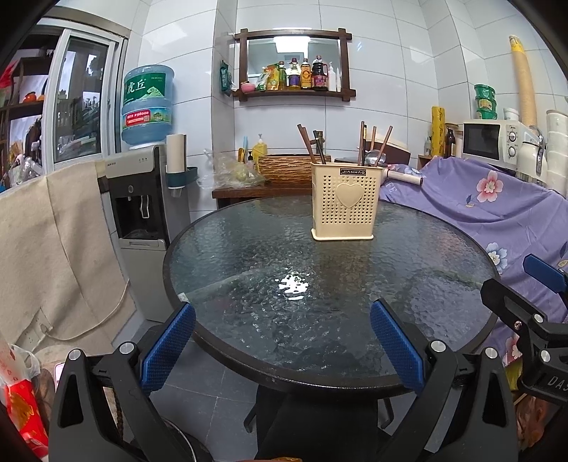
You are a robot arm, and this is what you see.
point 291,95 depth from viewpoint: 1.165 m
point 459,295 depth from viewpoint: 0.250 m
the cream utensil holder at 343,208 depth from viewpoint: 0.421 m
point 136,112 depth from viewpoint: 0.662 m
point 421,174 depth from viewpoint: 0.887 m
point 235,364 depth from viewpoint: 0.189 m
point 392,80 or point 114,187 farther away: point 392,80
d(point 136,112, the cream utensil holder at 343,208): 0.933 m
